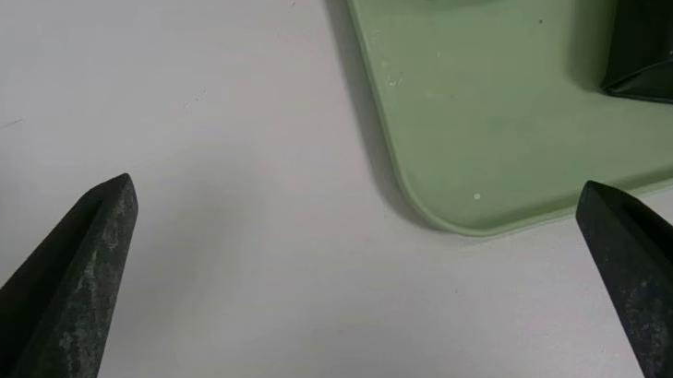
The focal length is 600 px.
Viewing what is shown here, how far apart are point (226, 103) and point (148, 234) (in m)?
0.063

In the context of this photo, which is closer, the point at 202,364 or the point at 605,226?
the point at 605,226

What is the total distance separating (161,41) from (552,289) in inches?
7.80

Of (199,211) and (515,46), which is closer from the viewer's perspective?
(199,211)

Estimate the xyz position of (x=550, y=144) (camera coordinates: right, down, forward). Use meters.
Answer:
(0.094, -0.020, 0.269)

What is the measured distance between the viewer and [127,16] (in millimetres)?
245

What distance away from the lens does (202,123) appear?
0.801 ft

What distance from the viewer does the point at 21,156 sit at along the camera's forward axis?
0.229m

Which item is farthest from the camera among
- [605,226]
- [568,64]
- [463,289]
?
[568,64]

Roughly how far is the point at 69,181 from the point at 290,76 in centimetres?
9.9

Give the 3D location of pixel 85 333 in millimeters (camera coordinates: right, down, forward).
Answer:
(-40, 23, 92)

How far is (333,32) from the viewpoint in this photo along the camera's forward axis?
10.24 inches

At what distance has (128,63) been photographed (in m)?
0.242

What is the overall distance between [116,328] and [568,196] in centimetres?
19.9

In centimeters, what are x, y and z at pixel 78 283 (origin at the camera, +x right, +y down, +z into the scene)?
(-4.0, 1.5, 8.9)

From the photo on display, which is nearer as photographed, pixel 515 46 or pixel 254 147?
pixel 254 147

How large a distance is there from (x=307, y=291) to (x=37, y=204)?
4.43 inches

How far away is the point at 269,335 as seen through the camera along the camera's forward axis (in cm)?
23.7

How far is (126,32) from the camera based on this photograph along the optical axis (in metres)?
0.244

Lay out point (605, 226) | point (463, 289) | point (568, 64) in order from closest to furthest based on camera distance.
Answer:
point (605, 226), point (463, 289), point (568, 64)

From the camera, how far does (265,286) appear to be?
0.786ft

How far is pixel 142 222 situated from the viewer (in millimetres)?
234

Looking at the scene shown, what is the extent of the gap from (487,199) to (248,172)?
0.103m
